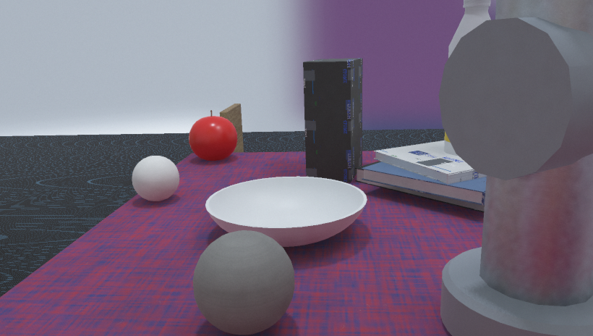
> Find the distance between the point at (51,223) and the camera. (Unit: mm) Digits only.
2603
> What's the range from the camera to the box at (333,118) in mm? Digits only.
626
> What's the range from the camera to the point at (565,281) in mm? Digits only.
266
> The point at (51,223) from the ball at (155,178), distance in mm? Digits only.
2376
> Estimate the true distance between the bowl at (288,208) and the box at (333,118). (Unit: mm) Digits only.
158
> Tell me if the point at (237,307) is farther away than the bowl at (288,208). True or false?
false
